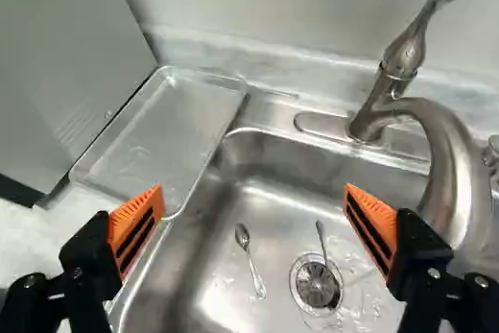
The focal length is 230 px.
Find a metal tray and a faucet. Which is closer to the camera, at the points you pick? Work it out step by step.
Metal tray: pixel (162, 139), depth ≈ 46.4 cm
Faucet: pixel (455, 206), depth ≈ 17.9 cm
Compare the depths: 17.9 < 46.4
Closer to the camera: faucet
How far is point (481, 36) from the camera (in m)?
0.34
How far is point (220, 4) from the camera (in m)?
0.44
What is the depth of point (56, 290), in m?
0.10
